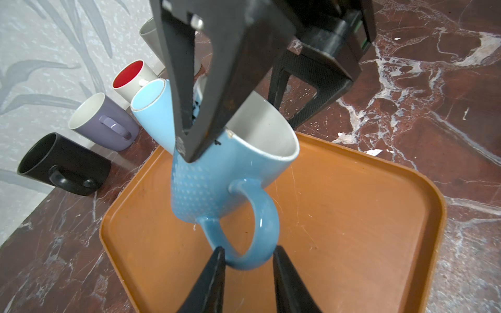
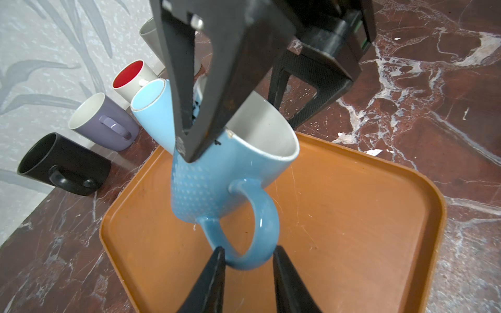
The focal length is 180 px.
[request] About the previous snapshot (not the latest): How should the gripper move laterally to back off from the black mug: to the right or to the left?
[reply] right
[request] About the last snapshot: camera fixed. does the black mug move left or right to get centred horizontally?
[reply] right
